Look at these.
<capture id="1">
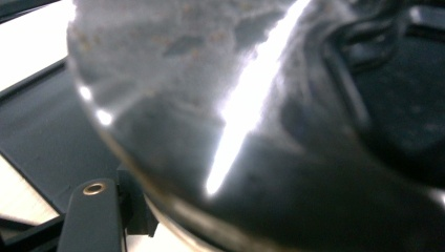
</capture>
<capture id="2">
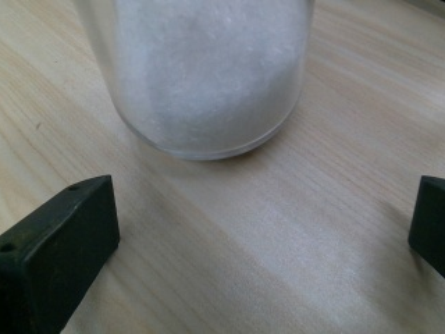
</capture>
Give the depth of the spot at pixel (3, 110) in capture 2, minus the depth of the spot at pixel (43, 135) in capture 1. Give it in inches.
-3.4 inches
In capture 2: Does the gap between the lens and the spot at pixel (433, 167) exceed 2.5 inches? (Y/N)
Y
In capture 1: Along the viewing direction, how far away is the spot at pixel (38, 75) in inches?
10.9 inches
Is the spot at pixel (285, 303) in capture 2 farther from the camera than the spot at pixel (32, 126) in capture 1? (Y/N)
N
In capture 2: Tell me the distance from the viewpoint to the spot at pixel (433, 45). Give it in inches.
6.2 inches
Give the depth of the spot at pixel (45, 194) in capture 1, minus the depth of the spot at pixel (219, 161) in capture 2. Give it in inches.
2.9 inches
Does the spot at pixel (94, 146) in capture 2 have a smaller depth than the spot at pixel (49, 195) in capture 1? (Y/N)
Y
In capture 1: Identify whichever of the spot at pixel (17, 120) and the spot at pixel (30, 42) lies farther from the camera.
the spot at pixel (30, 42)
